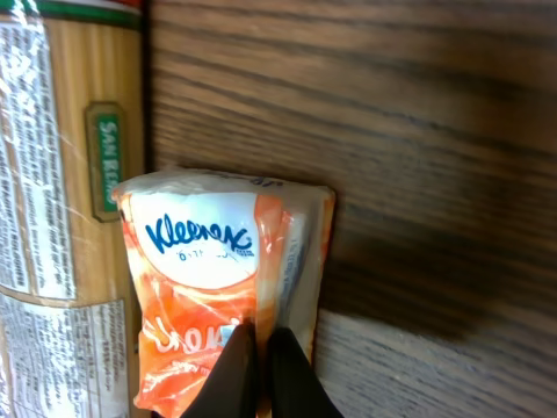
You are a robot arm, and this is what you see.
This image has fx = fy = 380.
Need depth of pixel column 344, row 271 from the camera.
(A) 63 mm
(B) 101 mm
B
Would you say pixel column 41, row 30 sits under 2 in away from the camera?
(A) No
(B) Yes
A
